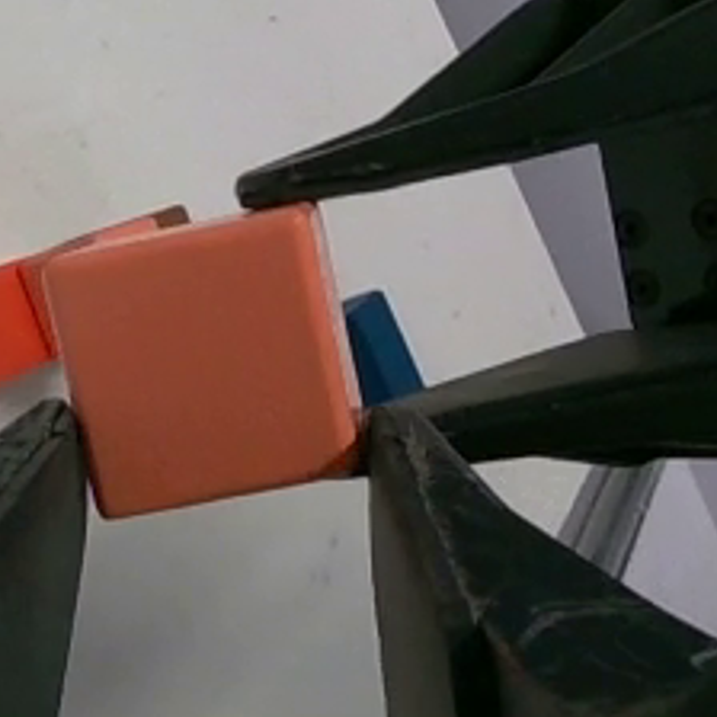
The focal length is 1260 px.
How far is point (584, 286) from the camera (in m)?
0.806
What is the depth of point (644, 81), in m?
0.150
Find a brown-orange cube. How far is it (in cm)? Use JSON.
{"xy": [206, 360], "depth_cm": 13.7}
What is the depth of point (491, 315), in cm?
66.9
